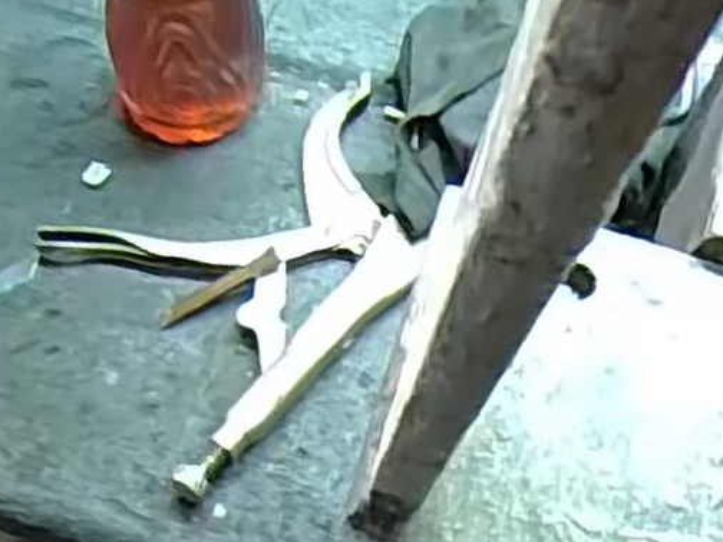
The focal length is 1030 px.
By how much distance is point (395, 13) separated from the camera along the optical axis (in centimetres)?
61.1

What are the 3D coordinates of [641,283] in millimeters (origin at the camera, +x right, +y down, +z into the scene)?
(61, 3, 232)

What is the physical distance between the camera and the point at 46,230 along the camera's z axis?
1.739 feet

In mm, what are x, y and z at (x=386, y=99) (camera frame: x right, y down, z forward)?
(13, -94, 585)

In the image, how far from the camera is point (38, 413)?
482 millimetres

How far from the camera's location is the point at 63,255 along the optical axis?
528 mm

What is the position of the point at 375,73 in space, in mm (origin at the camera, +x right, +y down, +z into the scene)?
(6, -109, 588)

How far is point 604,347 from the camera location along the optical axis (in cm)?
22.5

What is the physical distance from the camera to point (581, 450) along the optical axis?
216 millimetres

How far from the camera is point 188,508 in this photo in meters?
0.464

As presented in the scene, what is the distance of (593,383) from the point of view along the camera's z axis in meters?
0.222

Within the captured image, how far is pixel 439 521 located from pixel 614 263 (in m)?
0.071

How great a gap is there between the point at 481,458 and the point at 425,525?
0.019 metres

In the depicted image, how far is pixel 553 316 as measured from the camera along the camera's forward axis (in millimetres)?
227
